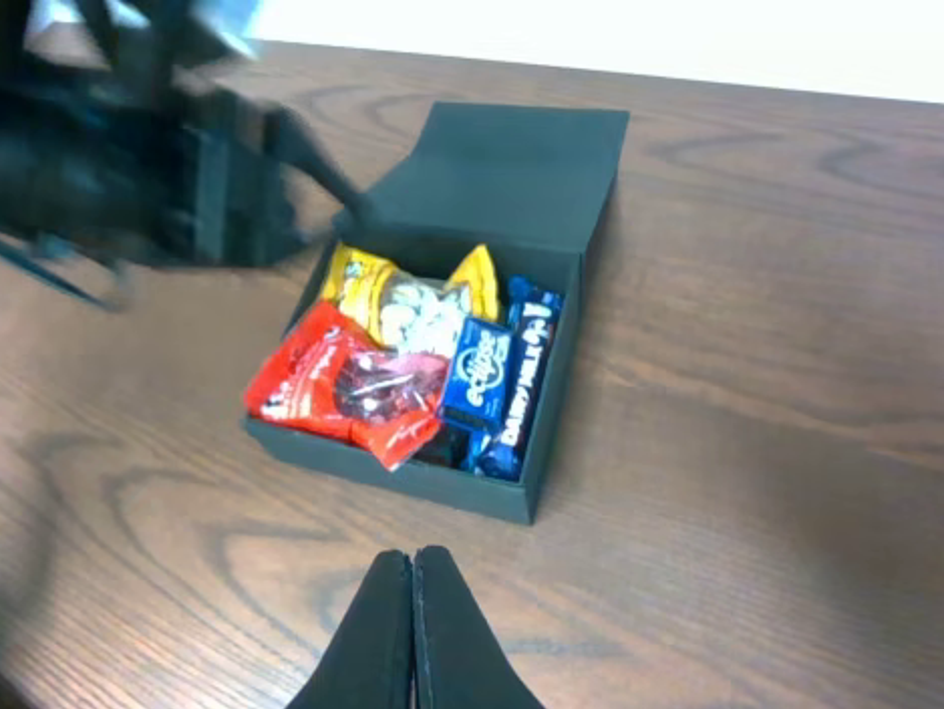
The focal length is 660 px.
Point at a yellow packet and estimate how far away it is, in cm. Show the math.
Pixel: (411, 313)
Opposite edges: (322, 299), (498, 301)
Span in the image = sqrt((498 - 322)^2 + (301 - 299)^2) = 176 px
True span: about 13.8 cm
Depth = focal length * true span / span in the image = 660 * 13.8 / 176 = 51.8 cm
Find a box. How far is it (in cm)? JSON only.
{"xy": [500, 182], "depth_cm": 58.1}
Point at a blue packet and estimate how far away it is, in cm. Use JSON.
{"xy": [496, 456], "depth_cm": 41.6}
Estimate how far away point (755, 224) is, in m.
0.536
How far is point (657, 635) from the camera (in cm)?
40.1
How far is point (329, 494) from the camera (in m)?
0.495
